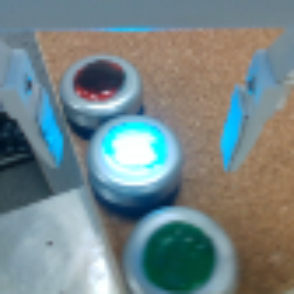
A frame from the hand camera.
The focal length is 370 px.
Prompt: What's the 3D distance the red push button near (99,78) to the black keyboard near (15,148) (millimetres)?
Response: 1562 millimeters.

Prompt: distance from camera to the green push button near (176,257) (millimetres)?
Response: 213 millimeters.

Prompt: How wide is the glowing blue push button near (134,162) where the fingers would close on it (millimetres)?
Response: 62 millimeters.

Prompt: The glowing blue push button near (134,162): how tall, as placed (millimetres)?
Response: 44 millimeters.

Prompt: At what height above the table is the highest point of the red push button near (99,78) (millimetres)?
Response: 43 millimeters.

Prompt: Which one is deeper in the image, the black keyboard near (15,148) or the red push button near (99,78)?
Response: The black keyboard.

